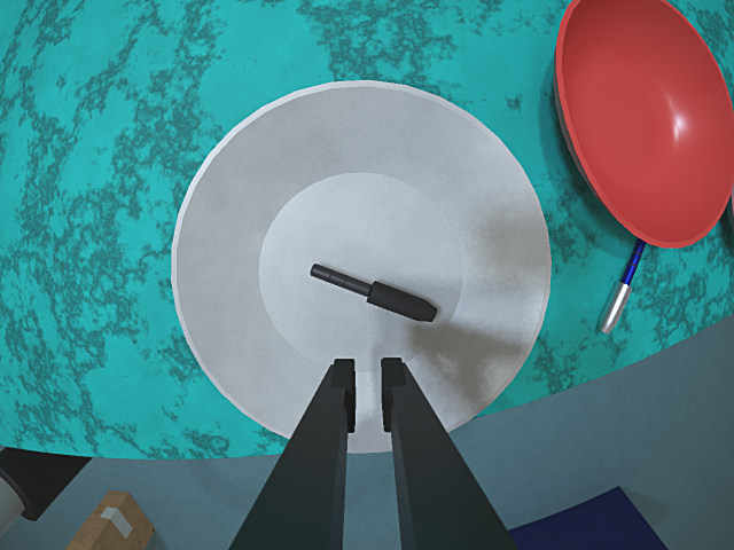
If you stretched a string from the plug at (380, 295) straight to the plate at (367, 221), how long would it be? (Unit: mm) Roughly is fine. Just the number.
35
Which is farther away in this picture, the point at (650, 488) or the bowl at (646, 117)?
point at (650, 488)
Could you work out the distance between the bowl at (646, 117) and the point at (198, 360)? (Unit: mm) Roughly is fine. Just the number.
288
